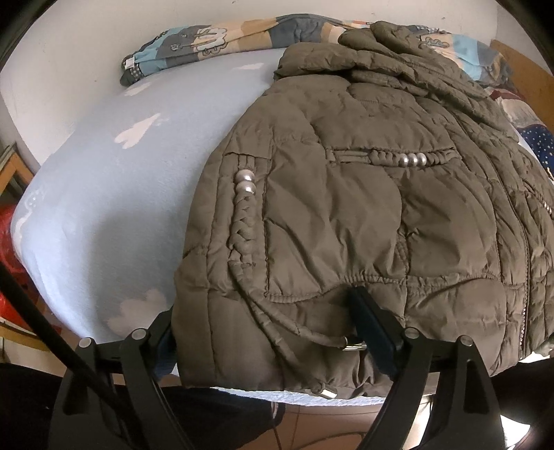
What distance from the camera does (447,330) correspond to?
0.257ft

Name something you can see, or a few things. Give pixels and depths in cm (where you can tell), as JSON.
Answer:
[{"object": "patterned duvet", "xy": [222, 38]}, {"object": "olive-brown quilted jacket", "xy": [364, 215], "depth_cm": 11.0}, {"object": "pale blue sheet", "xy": [114, 194], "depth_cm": 19.6}]

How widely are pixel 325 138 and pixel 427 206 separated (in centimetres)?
8.7

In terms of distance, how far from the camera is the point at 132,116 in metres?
0.321

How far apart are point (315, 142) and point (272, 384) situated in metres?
0.153

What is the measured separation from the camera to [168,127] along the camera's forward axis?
10.13 inches

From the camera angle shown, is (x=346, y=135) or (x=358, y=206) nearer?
(x=358, y=206)

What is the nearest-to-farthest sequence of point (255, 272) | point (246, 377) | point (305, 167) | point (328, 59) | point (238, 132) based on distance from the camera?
point (246, 377)
point (255, 272)
point (305, 167)
point (238, 132)
point (328, 59)

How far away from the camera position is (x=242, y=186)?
4.84 inches

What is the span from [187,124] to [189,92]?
0.512ft

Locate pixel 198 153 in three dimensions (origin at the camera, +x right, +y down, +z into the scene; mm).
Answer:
(-83, -84, 210)

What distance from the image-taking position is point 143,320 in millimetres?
126

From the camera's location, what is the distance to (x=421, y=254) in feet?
0.331

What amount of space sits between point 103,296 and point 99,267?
0.031 m

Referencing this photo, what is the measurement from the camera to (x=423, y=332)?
0.083 m

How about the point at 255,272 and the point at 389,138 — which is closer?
the point at 255,272

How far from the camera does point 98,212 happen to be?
185mm

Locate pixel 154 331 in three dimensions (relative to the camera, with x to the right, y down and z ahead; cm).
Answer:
(-5.1, 4.2, 7.2)
